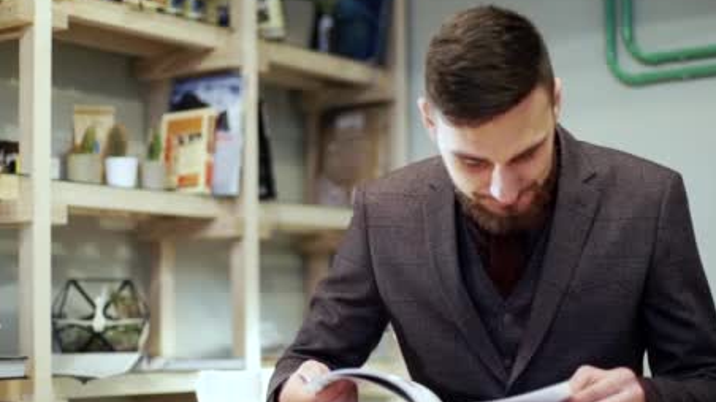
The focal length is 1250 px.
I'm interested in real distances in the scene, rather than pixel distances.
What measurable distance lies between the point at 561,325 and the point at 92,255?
161 centimetres

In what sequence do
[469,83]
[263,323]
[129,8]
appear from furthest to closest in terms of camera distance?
[263,323] → [129,8] → [469,83]

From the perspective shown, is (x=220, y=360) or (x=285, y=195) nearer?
(x=220, y=360)

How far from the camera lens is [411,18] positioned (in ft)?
12.3

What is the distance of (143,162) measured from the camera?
121 inches

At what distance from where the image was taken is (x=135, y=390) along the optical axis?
280 centimetres

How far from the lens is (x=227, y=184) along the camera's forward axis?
3067 millimetres

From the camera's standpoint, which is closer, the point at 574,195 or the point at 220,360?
the point at 574,195

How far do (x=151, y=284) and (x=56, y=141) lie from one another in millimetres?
472

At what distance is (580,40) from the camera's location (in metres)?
3.40

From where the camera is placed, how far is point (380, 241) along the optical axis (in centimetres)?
197

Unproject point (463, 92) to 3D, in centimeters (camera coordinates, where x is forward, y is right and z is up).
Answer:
(162, 14, 14)

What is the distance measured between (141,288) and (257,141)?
48 centimetres

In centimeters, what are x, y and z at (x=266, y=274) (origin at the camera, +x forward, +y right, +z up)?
(364, -27, -21)

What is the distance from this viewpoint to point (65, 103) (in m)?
3.06

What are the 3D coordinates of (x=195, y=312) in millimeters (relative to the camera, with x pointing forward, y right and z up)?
(3364, -437, -300)

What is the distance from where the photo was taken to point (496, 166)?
1.67m

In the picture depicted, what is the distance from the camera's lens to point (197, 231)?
311 cm

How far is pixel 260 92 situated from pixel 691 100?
1227 mm

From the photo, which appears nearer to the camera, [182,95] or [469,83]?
[469,83]

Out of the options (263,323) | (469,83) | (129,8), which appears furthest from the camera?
(263,323)

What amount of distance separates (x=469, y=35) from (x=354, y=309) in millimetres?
553

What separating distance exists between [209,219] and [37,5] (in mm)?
774
